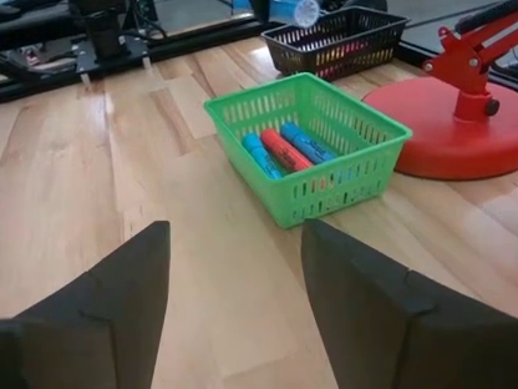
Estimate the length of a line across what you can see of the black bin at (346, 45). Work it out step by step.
Physical size ≈ 16.6 cm
Edge pixels: (274, 62), (404, 25)
Size in the image = √((404 − 274)² + (62 − 25)²) = 135 px
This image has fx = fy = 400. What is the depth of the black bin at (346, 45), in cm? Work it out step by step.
Depth = focal length × physical size / size in the image = 400 × 16.6 / 135 = 49.2 cm
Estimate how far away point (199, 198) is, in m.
0.359
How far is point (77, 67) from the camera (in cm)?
69.4
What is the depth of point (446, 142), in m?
0.317
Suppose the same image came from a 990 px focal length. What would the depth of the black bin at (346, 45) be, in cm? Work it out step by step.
Depth = focal length × physical size / size in the image = 990 × 16.6 / 135 = 121.7 cm
